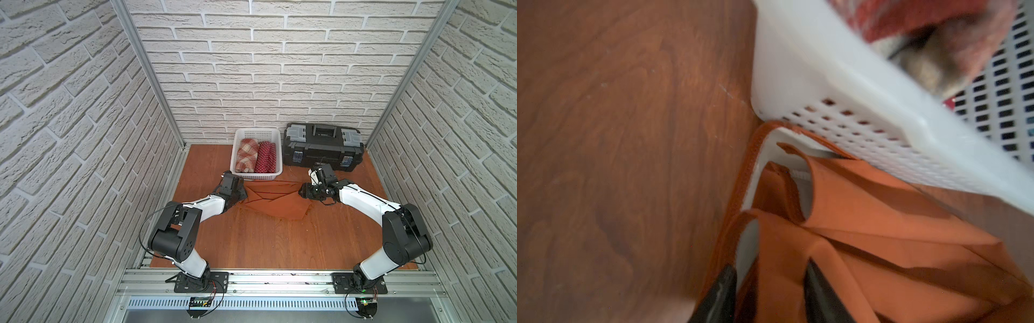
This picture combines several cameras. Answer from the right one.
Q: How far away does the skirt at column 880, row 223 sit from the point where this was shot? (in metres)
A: 0.125 m.
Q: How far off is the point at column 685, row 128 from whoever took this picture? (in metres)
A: 0.124 m.
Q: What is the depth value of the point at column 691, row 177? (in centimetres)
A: 12.1 cm.
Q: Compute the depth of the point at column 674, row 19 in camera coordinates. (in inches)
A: 5.2 in.
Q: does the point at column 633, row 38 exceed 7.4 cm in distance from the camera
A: Yep.
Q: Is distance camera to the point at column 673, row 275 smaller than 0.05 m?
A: Nope.
